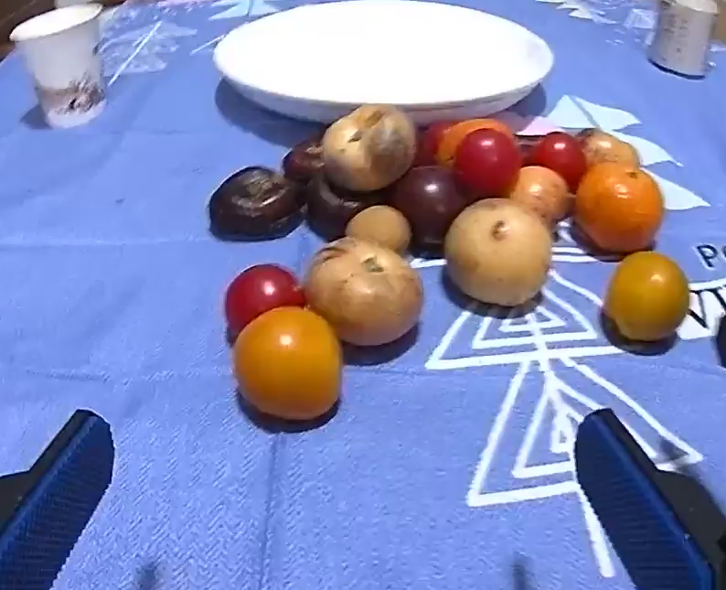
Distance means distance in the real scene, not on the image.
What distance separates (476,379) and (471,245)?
0.054 m

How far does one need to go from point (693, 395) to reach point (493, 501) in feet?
0.308

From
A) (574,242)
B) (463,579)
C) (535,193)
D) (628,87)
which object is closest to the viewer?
(463,579)

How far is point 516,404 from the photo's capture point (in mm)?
198

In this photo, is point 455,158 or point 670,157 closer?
point 455,158

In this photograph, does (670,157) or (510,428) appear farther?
(670,157)

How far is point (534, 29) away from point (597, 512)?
0.599 meters

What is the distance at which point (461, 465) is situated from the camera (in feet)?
0.590

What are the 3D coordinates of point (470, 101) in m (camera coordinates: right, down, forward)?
(0.064, -0.113, 0.314)

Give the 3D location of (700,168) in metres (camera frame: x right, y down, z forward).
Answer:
(0.228, -0.081, 0.322)

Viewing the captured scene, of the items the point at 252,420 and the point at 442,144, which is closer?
the point at 252,420

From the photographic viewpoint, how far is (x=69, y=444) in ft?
0.297

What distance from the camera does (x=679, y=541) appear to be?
0.222 ft

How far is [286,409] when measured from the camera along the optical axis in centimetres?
18.4

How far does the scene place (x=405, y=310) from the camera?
211mm

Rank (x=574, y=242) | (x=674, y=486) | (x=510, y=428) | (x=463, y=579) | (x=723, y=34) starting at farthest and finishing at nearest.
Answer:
(x=723, y=34) → (x=574, y=242) → (x=510, y=428) → (x=463, y=579) → (x=674, y=486)

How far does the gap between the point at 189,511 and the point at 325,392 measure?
0.061 m

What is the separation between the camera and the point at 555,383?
0.204 metres

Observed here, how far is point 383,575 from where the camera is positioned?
0.496ft

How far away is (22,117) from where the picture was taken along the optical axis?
47.2cm

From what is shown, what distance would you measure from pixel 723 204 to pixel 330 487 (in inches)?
11.01

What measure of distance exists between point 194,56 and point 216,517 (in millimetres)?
529

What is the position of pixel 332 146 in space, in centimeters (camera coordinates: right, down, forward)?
(-1.4, -7.1, 26.2)
